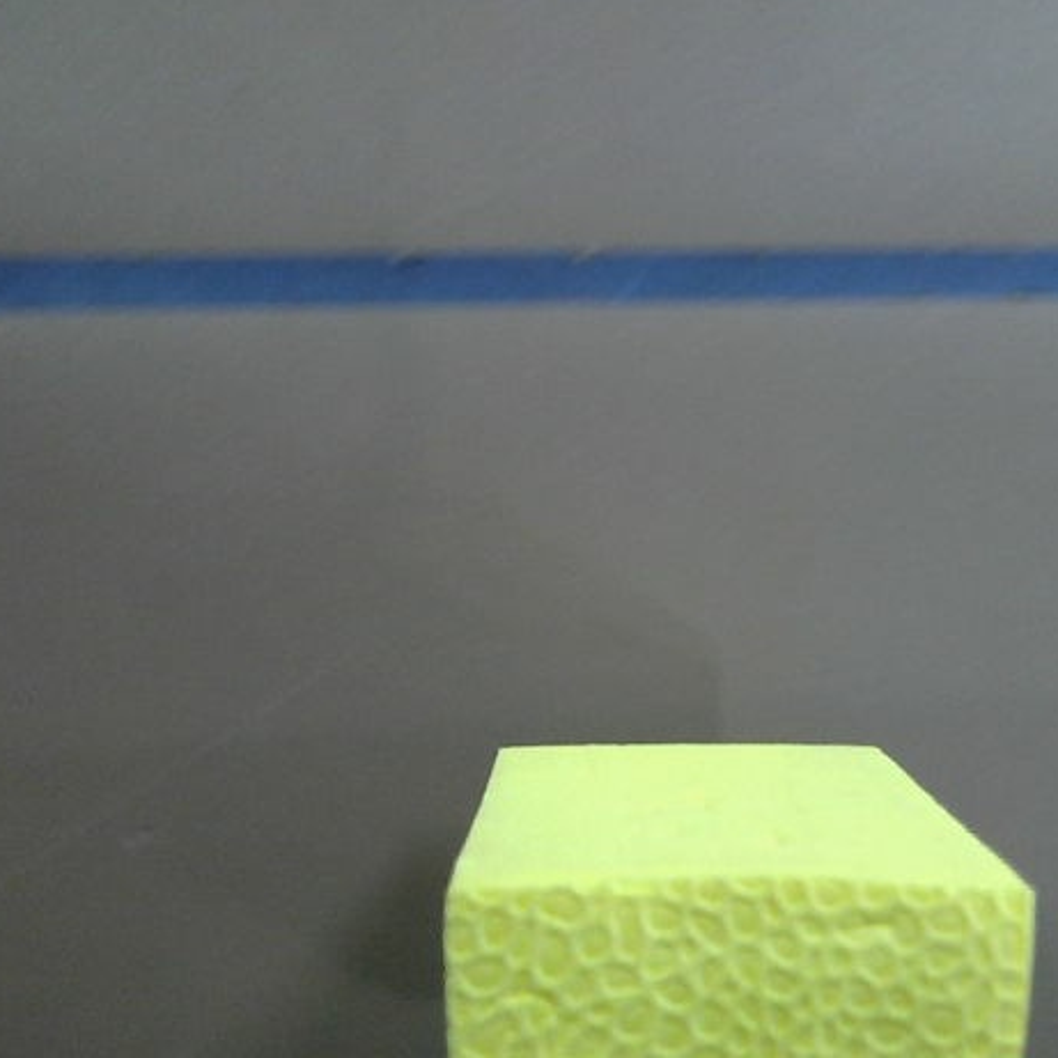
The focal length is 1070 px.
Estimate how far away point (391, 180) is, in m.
0.20
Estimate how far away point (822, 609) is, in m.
0.20
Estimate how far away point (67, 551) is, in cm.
19.1
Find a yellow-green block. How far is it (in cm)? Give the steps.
Pixel: (659, 898)
Endpoints: (448, 901), (1031, 901)
Size in pixels = 1031 - 448 = 583 px
Real size ≈ 6.2 cm
Depth = focal length * real size / size in pixels = 1070 * 6.2 / 583 = 11.4 cm
